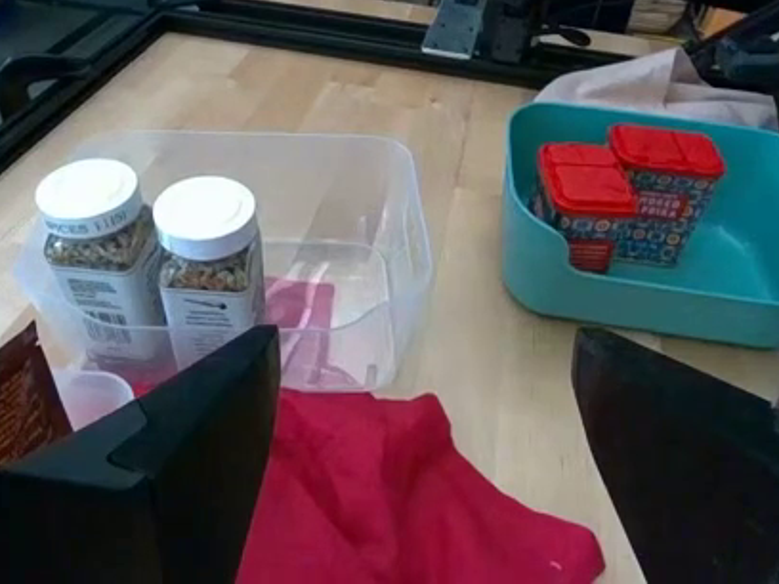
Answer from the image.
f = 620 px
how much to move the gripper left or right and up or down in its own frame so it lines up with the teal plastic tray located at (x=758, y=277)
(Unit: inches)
right: 10.6 and down: 4.3

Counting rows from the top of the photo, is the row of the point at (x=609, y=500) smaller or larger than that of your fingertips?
larger

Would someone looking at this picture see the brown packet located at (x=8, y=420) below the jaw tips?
yes

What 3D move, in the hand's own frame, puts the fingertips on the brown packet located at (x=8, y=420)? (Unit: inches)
left: 5.0, down: 2.8 and forward: 3.1

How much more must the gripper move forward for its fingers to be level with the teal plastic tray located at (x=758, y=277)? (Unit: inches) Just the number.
11.6

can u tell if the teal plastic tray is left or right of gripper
right

